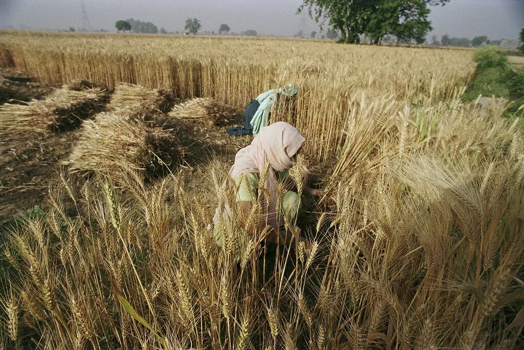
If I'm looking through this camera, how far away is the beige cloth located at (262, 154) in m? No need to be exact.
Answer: 2.1 meters
